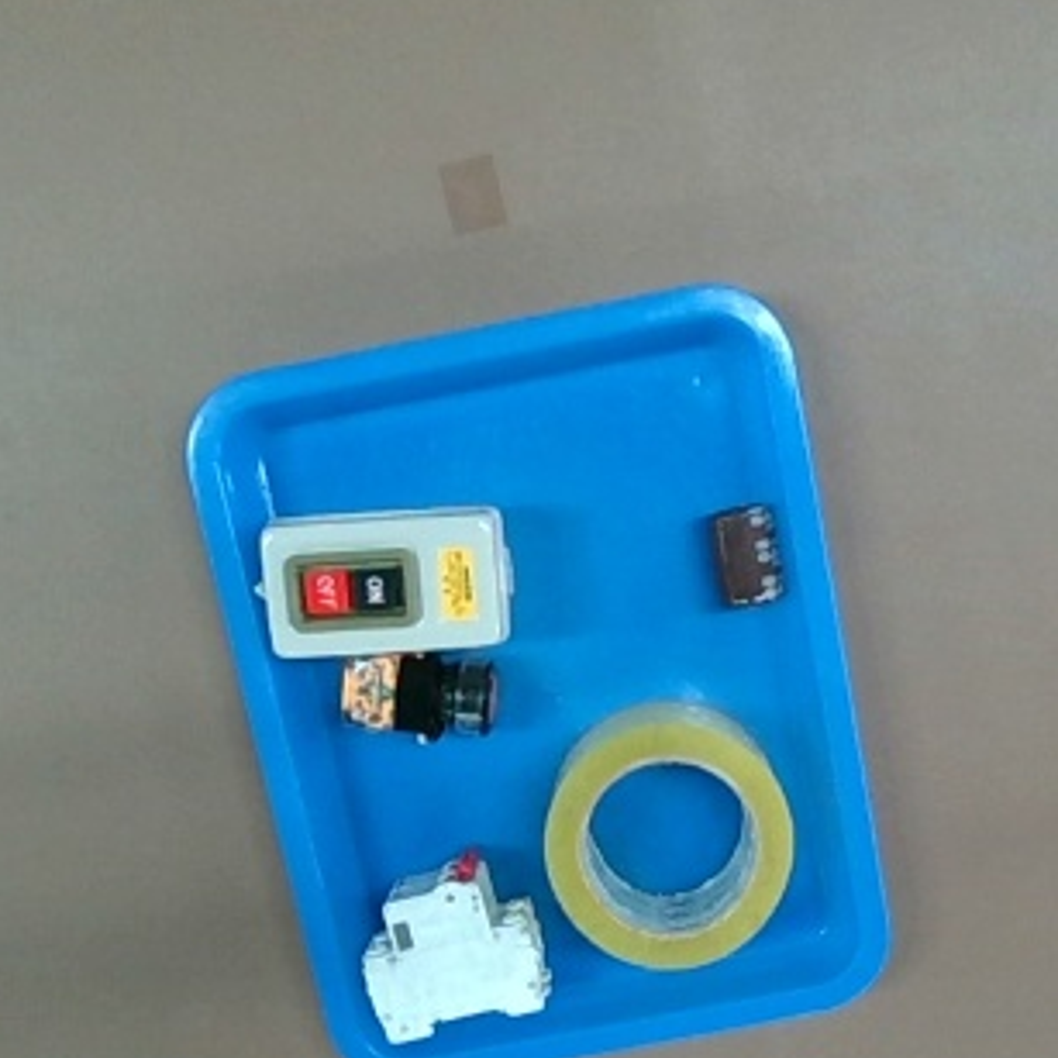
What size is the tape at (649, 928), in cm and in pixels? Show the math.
Actual span ~ 11.8 cm
Edge pixels: (670, 704), (670, 966)
Span in pixels = 966 - 704 = 262 px
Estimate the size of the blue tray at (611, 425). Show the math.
Actual span ~ 33.1 cm
Edge pixels: (475, 333), (615, 1050)
Span in pixels = sqrt((615 - 475)**2 + (1050 - 333)**2) = 731 px
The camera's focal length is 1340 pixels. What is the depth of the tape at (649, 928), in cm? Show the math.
Distance = focal length * actual span / span in pixels = 1340 * 11.8 / 262 = 60.4 cm
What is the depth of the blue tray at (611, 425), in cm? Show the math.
Distance = focal length * actual span / span in pixels = 1340 * 33.1 / 731 = 60.7 cm
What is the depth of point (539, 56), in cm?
57.1
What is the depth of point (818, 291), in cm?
59.2
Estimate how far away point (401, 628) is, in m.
0.563
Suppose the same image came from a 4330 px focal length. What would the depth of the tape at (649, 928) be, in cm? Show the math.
Distance = focal length * actual span / span in pixels = 4330 * 11.8 / 262 = 195.0 cm
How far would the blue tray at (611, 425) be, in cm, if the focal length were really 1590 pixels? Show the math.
Distance = focal length * actual span / span in pixels = 1590 * 33.1 / 731 = 72.0 cm
